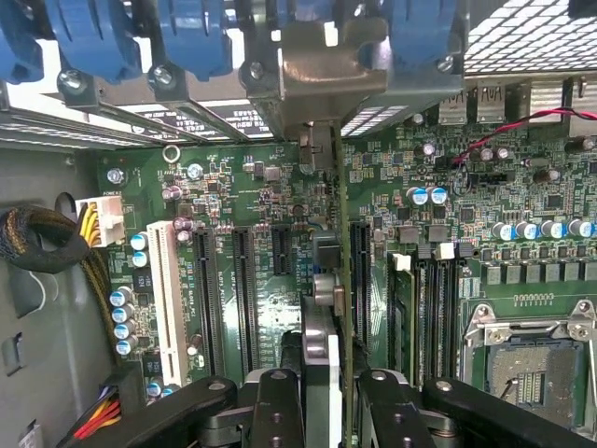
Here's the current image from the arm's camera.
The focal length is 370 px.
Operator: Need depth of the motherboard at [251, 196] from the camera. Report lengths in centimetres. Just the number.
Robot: 19.1
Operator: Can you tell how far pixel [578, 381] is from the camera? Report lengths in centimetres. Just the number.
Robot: 20.4
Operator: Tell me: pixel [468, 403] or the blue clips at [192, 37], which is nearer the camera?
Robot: blue clips at [192, 37]
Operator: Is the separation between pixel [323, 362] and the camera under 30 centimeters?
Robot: yes
